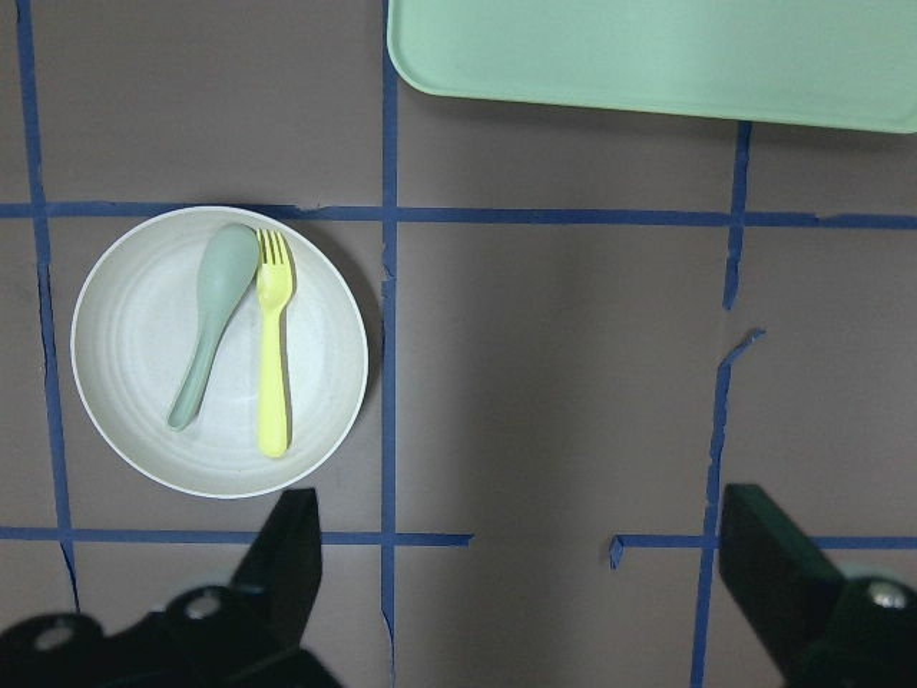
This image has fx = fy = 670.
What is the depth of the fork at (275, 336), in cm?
47.0
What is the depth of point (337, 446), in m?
0.488
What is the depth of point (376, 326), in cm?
47.3
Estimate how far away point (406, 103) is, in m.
0.446
